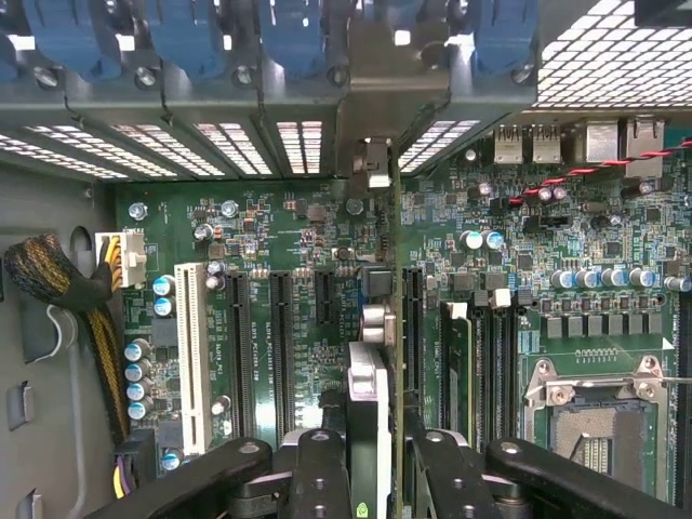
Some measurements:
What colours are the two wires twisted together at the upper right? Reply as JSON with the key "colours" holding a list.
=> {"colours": ["red", "black"]}
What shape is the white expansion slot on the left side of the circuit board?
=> It is a long, narrow rectangle.
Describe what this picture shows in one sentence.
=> A black gripper reaches into an open computer case over a green motherboard with expansion slots, capacitors, cables and a processor socket, beneath a row of metal slot brackets.
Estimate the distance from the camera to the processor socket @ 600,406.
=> 21.3 cm.
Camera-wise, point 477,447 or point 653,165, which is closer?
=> Point 653,165.
